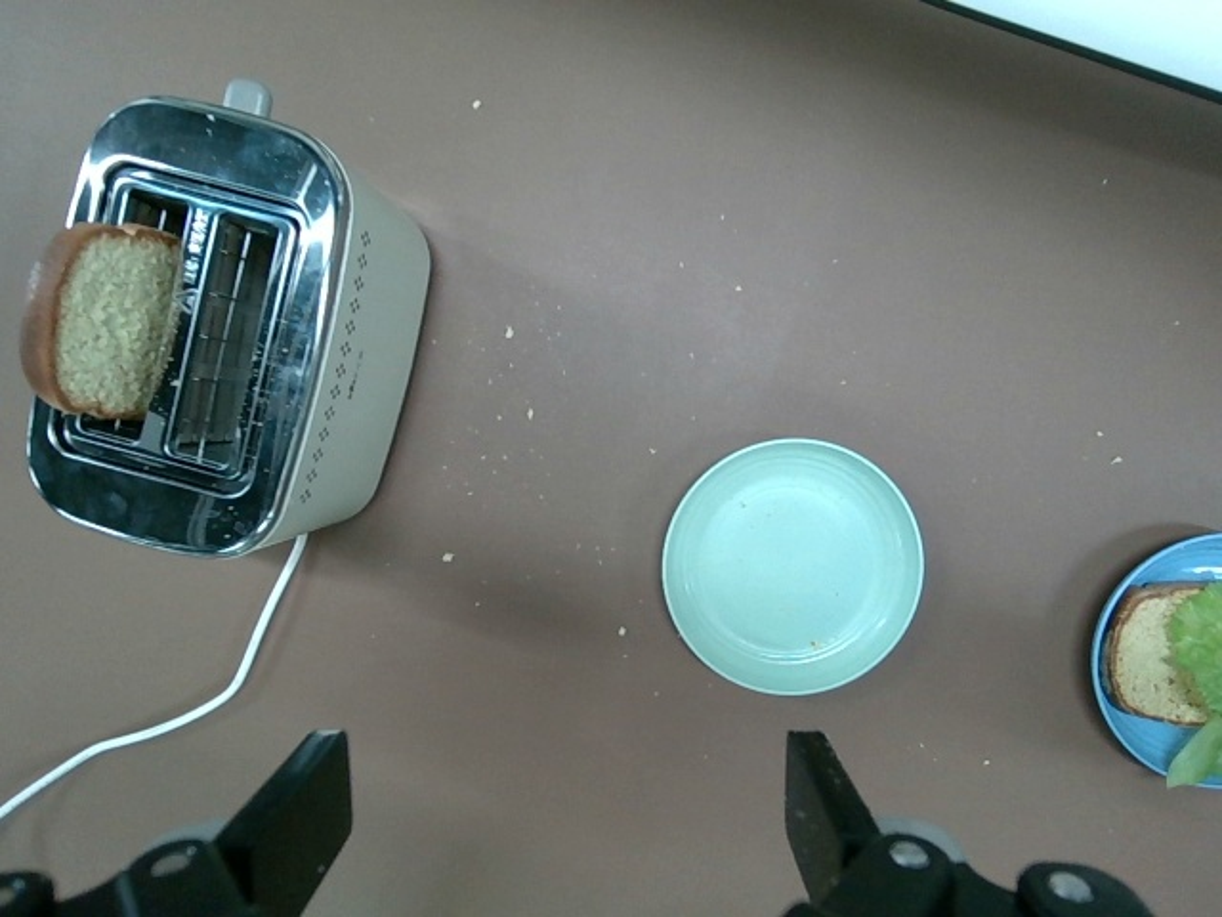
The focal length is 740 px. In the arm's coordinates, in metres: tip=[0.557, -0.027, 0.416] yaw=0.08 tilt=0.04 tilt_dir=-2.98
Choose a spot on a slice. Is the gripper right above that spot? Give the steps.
Slice: pixel (100, 325)
Where the gripper would land: (628, 495)
Offset right in the picture ≈ -0.268 m
Offset up in the picture ≈ 0.122 m
Picture right, in the arm's axes = (cos(yaw), sin(yaw)) = (cos(0.08), sin(0.08)) = (0.997, 0.080)
Picture up, in the arm's axes = (-sin(yaw), cos(yaw)) = (-0.080, 0.997)
Move = offset right × picture right + offset up × picture up = -0.268 × (0.997, 0.080) + 0.122 × (-0.080, 0.997) = (-0.277, 0.100) m
New position = tip + move = (0.557, -0.027) + (-0.277, 0.100) = (0.280, 0.073) m
Length of the move = √((-0.277)² + 0.100²) = 0.294 m
Lined up (within 0.02 m)? 0.294 ≥ 0.02, so no
